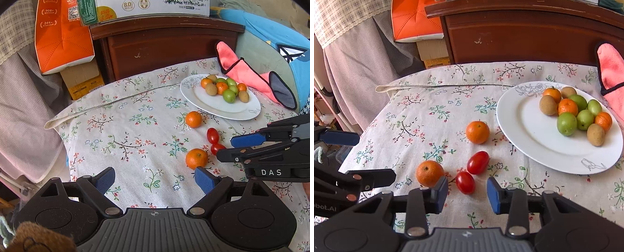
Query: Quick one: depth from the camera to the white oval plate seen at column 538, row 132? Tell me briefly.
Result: 219 millimetres or so.
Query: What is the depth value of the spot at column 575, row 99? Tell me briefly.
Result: That's 232 millimetres.
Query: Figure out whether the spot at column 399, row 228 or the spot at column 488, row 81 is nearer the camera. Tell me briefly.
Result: Looks like the spot at column 399, row 228.
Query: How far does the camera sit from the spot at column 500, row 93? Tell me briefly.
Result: Roughly 309 millimetres.
